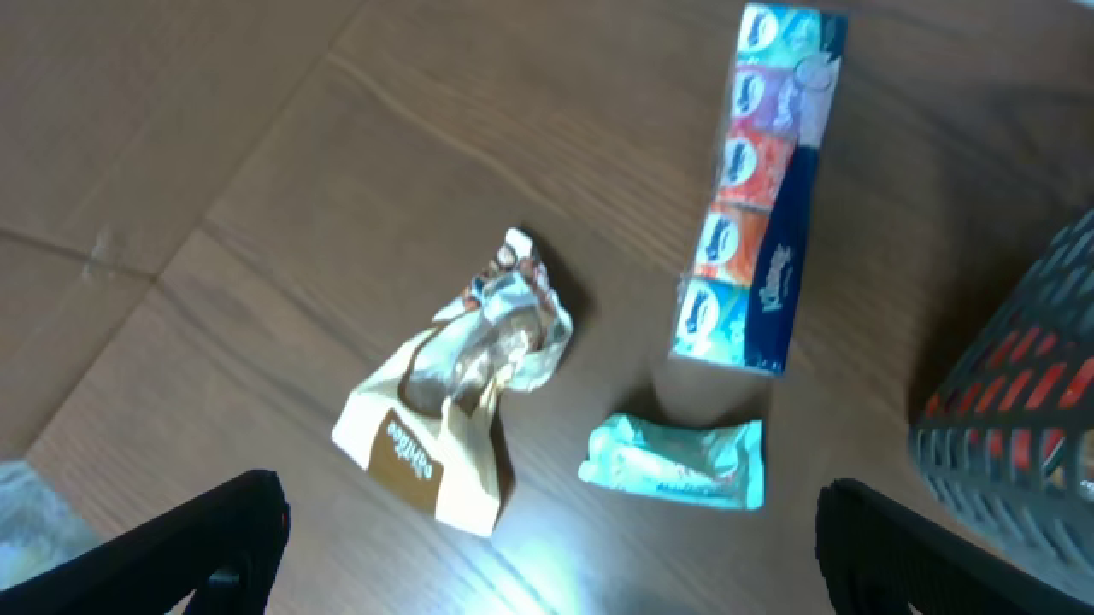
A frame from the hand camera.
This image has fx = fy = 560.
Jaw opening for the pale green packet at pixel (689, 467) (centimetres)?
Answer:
5.1
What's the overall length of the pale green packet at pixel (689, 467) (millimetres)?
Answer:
116
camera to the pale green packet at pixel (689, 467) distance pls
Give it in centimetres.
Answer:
35.5
